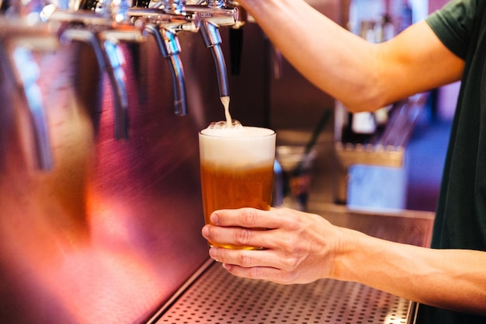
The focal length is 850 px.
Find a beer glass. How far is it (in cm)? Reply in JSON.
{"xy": [236, 169], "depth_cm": 99.7}
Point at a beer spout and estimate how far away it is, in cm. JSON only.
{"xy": [168, 42], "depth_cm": 92.2}
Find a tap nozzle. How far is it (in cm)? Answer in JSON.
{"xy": [105, 45], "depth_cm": 82.8}
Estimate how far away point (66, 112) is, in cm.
94.2
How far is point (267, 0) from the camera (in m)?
1.235
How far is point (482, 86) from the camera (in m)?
1.182
